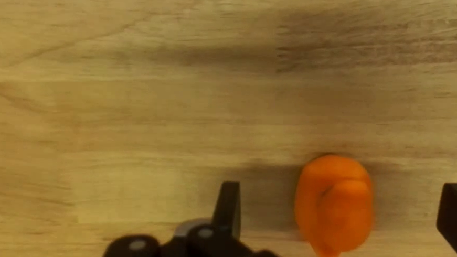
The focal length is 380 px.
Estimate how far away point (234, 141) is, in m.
0.201
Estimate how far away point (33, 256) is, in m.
0.223
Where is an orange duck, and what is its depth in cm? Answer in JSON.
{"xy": [332, 196], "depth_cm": 17.3}
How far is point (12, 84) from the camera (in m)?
0.196
